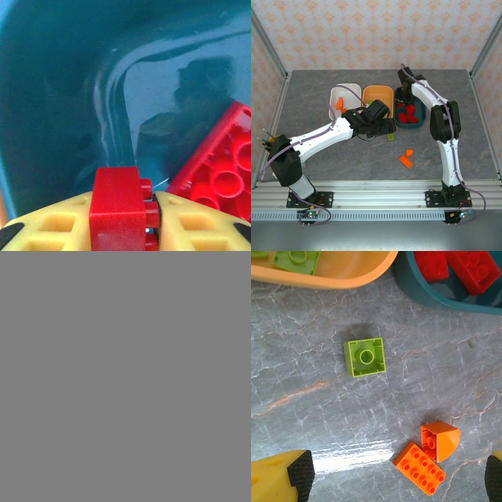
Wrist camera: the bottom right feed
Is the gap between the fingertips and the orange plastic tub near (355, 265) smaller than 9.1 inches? yep
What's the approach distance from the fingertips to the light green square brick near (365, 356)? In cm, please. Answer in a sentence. The forward offset of the light green square brick near (365, 356) from the gripper's fingertips along the tool axis is 13 centimetres.
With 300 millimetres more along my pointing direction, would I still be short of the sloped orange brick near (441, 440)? nope
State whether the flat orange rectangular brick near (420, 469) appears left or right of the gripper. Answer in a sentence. To grasp the flat orange rectangular brick near (420, 469), the jaws have to slide right.
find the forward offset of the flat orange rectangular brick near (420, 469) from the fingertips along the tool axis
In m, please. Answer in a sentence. Depth-wise, along the approach, the flat orange rectangular brick near (420, 469) lies in front of the fingers by 0.13 metres.
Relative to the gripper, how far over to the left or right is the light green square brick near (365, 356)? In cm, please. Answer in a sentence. Lining my fingers up with the light green square brick near (365, 356) takes a sideways move of 3 centimetres left.
